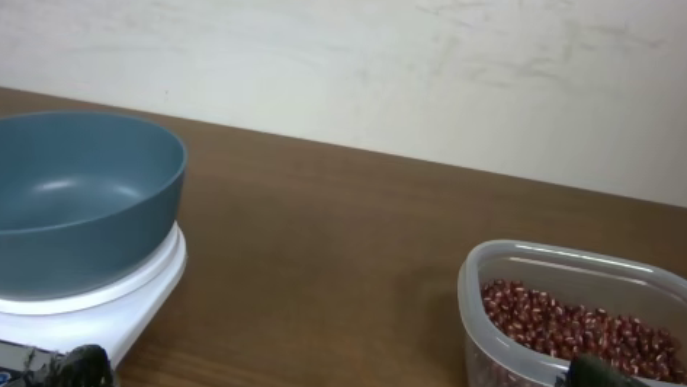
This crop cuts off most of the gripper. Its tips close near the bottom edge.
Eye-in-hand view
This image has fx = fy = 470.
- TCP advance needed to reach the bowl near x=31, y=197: 25.2 centimeters
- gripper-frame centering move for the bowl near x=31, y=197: left by 23.8 centimeters; down by 7.4 centimeters
